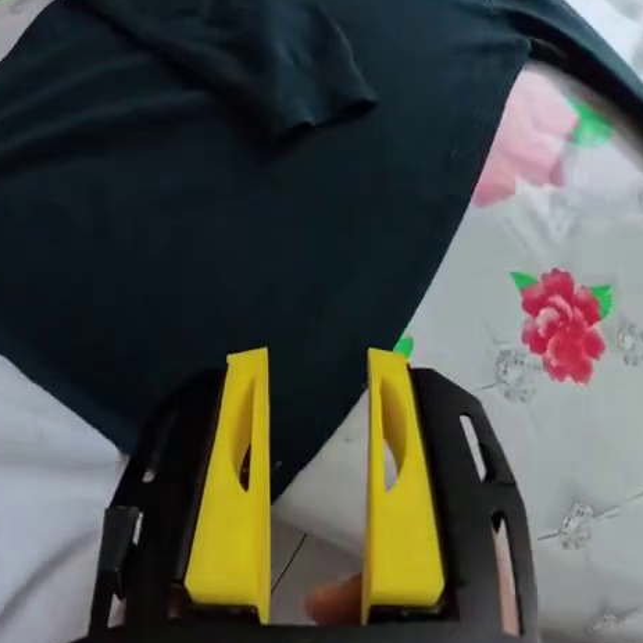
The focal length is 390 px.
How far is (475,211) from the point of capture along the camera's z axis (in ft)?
1.004

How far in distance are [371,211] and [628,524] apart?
34.9 centimetres

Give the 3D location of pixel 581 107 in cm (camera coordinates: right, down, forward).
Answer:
(28.7, -24.2, 34.6)

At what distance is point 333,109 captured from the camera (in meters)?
0.307

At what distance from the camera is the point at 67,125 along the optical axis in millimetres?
305

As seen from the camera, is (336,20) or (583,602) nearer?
(583,602)

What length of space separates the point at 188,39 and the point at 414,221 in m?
0.286

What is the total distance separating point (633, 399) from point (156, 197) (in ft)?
1.445

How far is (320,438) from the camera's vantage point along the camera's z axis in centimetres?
26.1

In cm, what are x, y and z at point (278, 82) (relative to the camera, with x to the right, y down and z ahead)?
(-3.3, -20.1, 29.6)

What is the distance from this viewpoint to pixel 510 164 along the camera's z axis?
318mm

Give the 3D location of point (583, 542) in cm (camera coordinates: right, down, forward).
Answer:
(22.4, 17.5, 24.9)

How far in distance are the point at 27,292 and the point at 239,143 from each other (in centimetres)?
22.0

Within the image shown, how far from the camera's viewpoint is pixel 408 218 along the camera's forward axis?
0.298 m

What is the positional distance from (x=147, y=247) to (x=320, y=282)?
5.37 inches

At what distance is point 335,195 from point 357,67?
14.2cm

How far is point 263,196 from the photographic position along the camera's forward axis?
29.5 centimetres

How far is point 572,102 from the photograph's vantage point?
34.7 cm

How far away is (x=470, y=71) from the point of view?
33.6 centimetres

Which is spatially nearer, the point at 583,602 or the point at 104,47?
the point at 583,602
